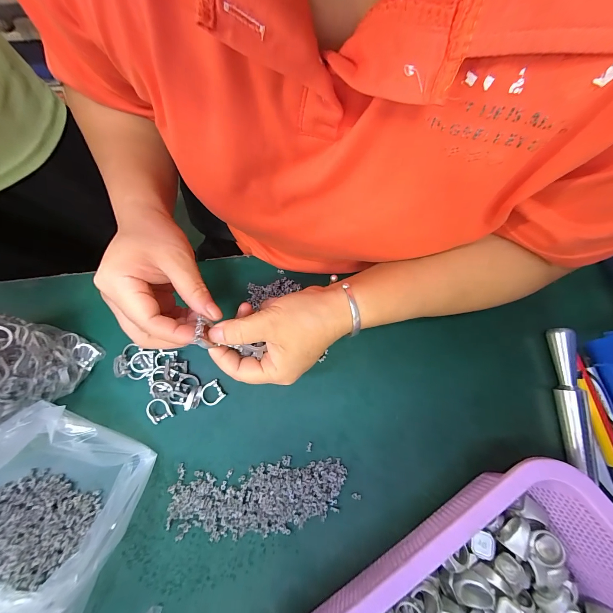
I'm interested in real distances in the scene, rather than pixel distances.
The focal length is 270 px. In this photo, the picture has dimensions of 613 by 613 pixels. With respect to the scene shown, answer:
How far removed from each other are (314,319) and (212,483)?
0.203 metres

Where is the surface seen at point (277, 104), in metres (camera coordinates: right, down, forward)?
(-0.016, -0.114, 0.150)

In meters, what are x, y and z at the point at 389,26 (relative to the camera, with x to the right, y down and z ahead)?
(0.033, -0.113, 0.107)

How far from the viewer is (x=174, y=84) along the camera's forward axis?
14.9cm

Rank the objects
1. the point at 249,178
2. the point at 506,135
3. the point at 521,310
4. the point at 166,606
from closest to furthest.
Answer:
1. the point at 506,135
2. the point at 249,178
3. the point at 166,606
4. the point at 521,310

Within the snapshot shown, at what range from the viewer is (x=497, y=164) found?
139 millimetres

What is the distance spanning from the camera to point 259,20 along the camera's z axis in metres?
0.112

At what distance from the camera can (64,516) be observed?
249 millimetres

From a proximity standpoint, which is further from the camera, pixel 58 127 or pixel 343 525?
pixel 58 127

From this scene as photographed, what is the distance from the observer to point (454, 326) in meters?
0.301

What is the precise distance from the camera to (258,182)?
7.67 inches

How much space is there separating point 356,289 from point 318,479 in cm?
18.8

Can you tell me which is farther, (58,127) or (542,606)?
(58,127)

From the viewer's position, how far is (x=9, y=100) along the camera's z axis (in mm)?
266

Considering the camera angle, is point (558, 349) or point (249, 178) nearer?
point (249, 178)

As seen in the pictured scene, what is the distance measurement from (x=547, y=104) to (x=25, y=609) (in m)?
0.378

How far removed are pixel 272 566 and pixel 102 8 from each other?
41.4 centimetres

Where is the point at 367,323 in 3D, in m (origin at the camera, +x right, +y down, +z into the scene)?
(0.050, 0.013, 0.214)

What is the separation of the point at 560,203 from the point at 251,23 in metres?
0.195

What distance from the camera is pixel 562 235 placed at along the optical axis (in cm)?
17.5

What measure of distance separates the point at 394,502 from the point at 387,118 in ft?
1.015

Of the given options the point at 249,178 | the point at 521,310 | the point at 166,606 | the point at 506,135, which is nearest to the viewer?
the point at 506,135

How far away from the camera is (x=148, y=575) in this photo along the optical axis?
24.8 cm
